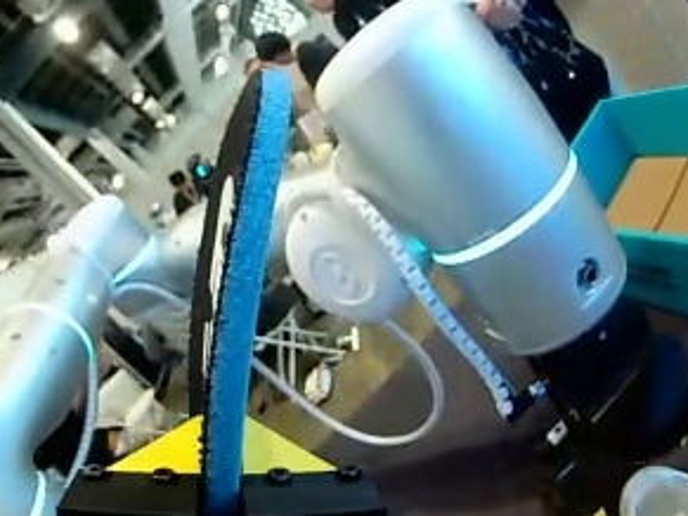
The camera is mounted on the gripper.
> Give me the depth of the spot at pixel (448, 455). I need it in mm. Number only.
712
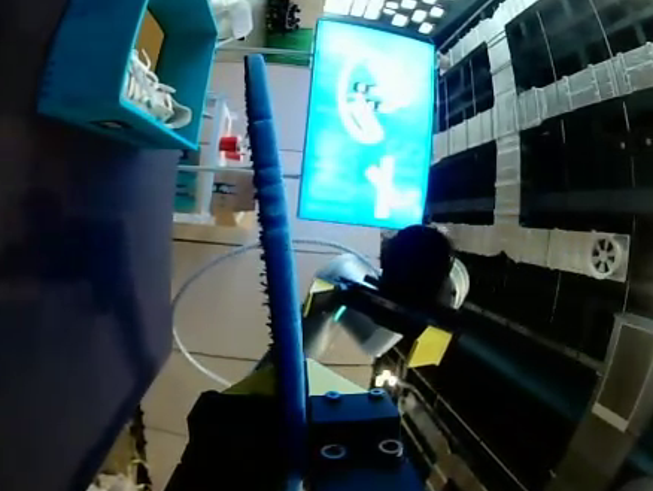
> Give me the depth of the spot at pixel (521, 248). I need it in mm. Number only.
4307
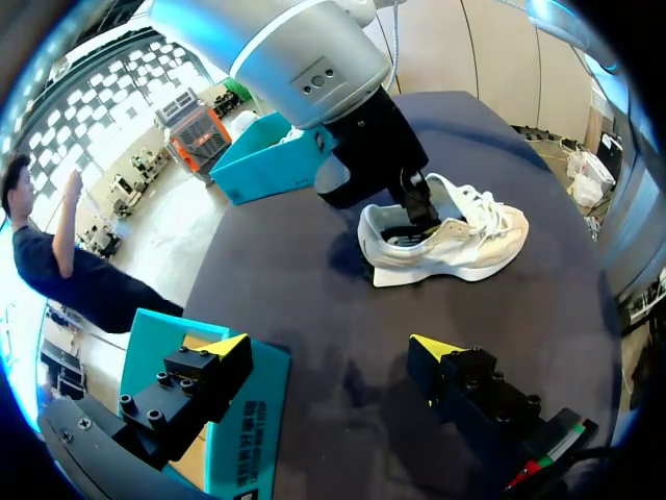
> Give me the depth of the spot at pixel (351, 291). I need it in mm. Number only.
351
